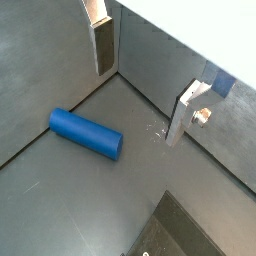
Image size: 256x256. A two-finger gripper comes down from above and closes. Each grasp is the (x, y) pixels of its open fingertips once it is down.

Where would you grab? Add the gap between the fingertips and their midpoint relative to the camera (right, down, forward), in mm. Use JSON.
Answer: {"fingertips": [[80, 159], [97, 122]], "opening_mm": 75, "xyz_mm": [-74, 17, 326]}

